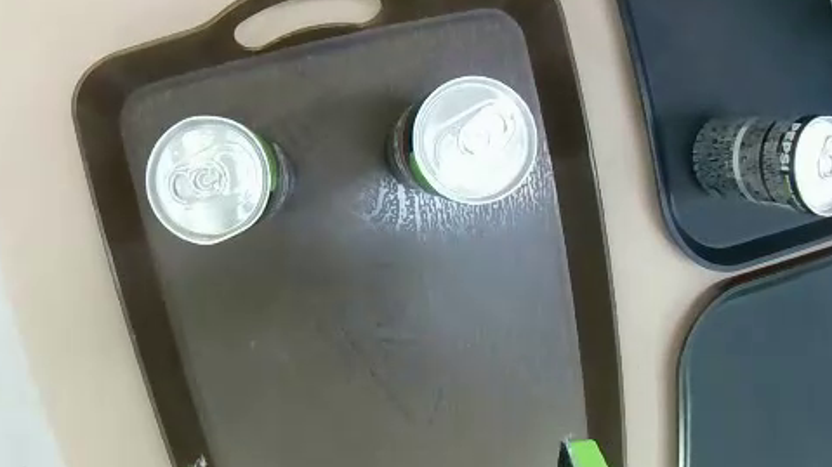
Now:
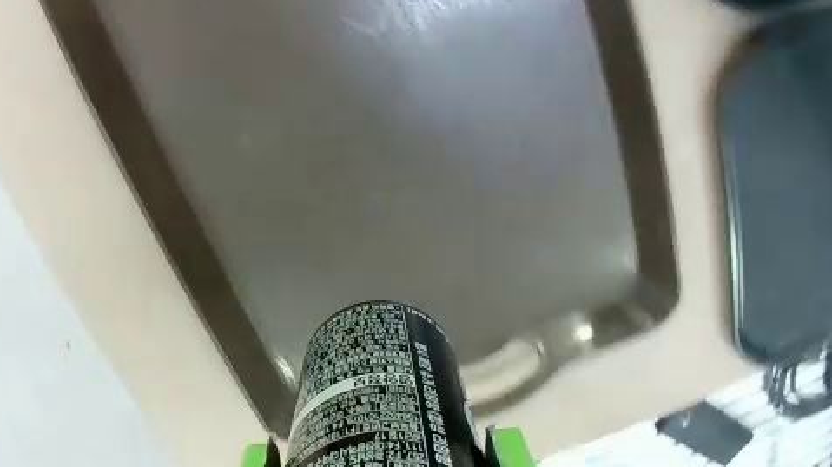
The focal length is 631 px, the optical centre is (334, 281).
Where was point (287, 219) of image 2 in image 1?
[275, 423]
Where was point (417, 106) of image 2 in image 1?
[406, 339]
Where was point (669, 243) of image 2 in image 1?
out of view
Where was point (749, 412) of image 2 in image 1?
out of view
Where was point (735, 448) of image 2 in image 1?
out of view
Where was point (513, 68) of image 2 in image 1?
[495, 313]
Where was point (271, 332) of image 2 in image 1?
out of view
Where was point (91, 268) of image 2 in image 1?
[86, 433]
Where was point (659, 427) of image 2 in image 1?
out of view
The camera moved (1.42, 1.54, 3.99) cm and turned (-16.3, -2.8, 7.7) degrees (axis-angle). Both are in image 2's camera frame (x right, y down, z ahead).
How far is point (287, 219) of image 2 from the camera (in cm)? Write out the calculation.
Same point in image 1: (275, 423)
Lens distortion: small
Without the rotation = (275, 423) rotated by (16.3, 2.8, -7.7) degrees = (314, 246)
Parallax in x = 314 - 287 = 27 px
Pixels from centre = 314 - 334 = -20 px
Depth = (focal length * move right - pixels from centre * move ahead) / parallax = (631 * 1.42 - (-20) * 3.99) / 27 = (896.02 - (-79.8)) / 27 = 975.82 / 27 = 36.1 cm
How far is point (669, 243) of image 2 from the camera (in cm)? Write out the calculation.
Same point in image 1: out of view, so can't triangulate
Estimated depth ~ 34.9 cm
